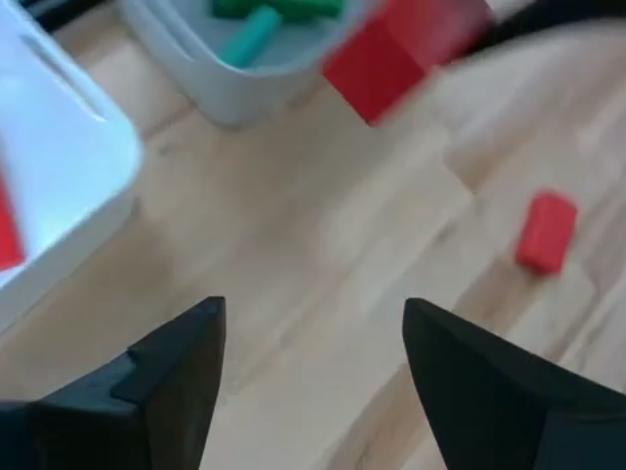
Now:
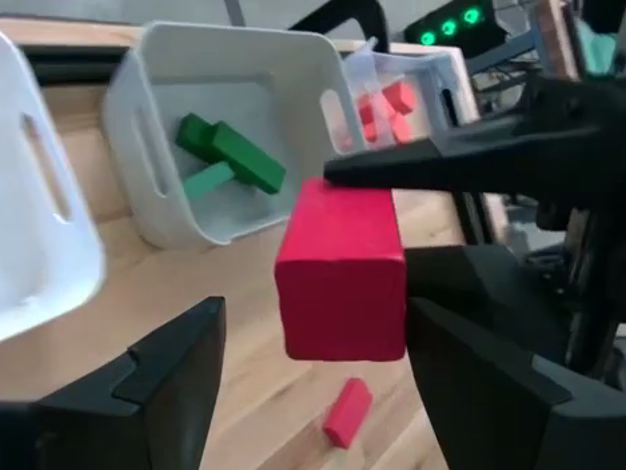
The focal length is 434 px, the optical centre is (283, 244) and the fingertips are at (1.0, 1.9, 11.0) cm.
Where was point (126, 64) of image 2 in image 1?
out of view
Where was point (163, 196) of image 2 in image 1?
[192, 60]
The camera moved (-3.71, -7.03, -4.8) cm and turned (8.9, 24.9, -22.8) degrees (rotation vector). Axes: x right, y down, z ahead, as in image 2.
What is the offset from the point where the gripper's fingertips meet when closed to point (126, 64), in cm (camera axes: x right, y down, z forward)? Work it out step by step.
Match in image 1: out of view, so can't triangulate
Estimated depth ≈ 25.9 cm
Right of the camera = (x - centre x) × depth / focal length = (126 - 283) × 25.9 / 434 = -9.4 cm
Down from the camera = (y - centre y) × depth / focal length = (64 - 244) × 25.9 / 434 = -10.7 cm
Offset = (right, down, depth) - fingertips = (-9.4, -10.7, 25.9) - (1.0, 1.9, 11.0) = (-10.4, -12.6, 14.9) cm
Would the fingertips close on that exact spot? no
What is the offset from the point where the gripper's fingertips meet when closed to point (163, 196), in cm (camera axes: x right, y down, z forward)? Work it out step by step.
Match in image 1: (192, 60)
Lens distortion: small
Without the rotation = (192, 60) rotated by (-8.9, -24.9, 22.8) degrees = (61, 50)
Parallax in y = 50 - 196 = -146 px
Pixels from centre = 50 - 244 = -194 px
Depth = (focal length × move down - pixels from centre × move ahead) / parallax = (434 × (-7.03) - (-194) × (-4.8)) / (-146) = (-3051.02 - 931.2) / (-146) = -3982.22 / (-146) = 27.3 cm
Right of the camera = (x - centre x) × depth / focal length = (163 - 283) × 27.3 / 434 = -7.5 cm
Down from the camera = (y - centre y) × depth / focal length = (196 - 244) × 27.3 / 434 = -3.0 cm
Offset = (right, down, depth) - fingertips = (-7.5, -3.0, 27.3) - (1.0, 1.9, 11.0) = (-8.5, -4.9, 16.3) cm
Would the fingertips close on that exact spot? no
